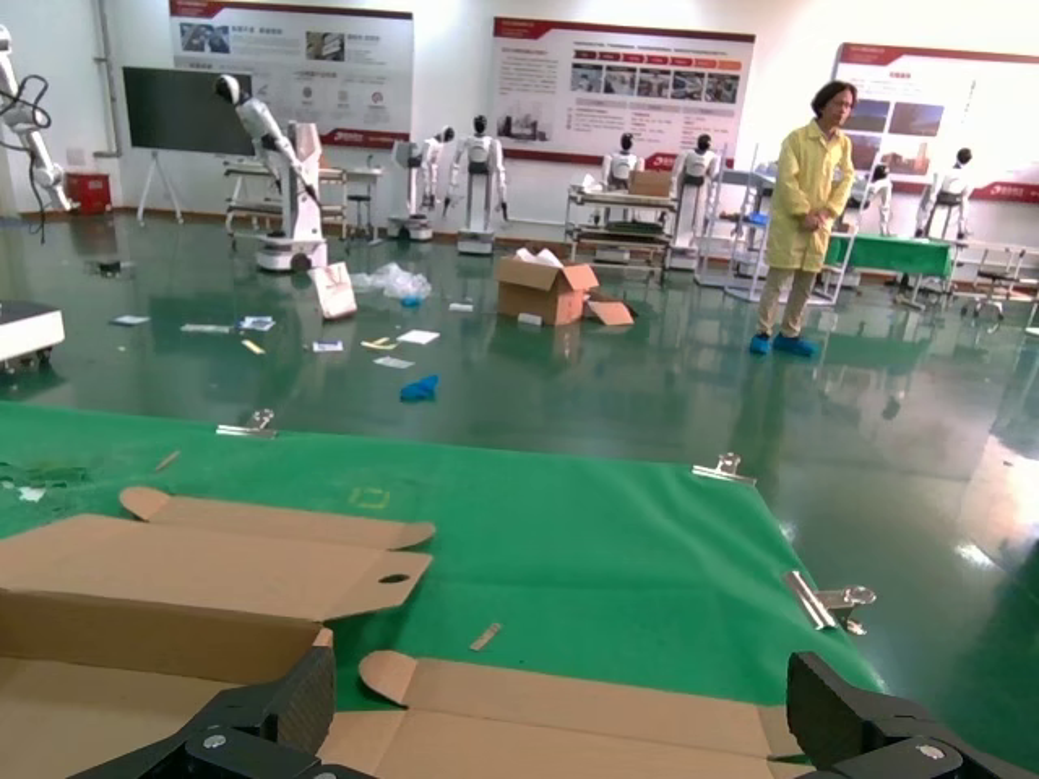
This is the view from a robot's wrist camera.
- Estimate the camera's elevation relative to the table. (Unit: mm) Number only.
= 349
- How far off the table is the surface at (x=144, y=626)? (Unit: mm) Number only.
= 37
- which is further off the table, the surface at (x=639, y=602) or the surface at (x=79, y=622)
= surface at (x=79, y=622)
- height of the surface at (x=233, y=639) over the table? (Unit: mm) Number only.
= 36
